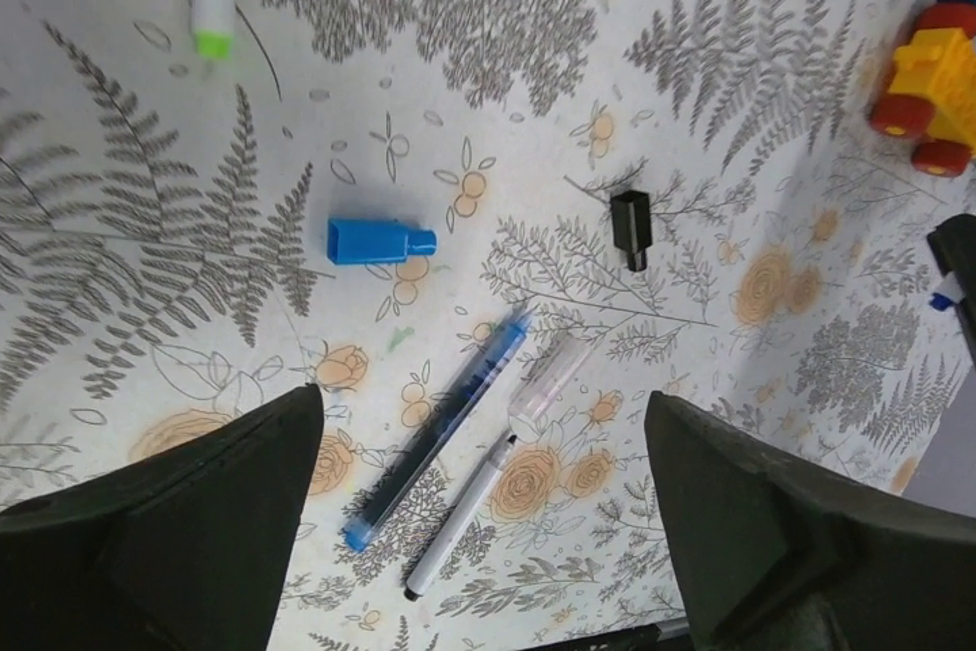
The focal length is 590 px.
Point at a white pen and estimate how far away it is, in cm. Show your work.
Pixel: (484, 480)
Opposite edges: (408, 599), (513, 434)
Span in pixels = sqrt((513 - 408)^2 + (599 - 434)^2) = 196 px
Real span: about 8.9 cm
Depth = focal length * real span / span in pixels = 590 * 8.9 / 196 = 26.8 cm
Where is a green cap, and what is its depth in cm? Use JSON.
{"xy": [213, 44], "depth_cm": 15.0}
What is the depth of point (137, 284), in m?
0.17
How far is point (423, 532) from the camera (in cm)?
25.8
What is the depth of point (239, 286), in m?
0.18
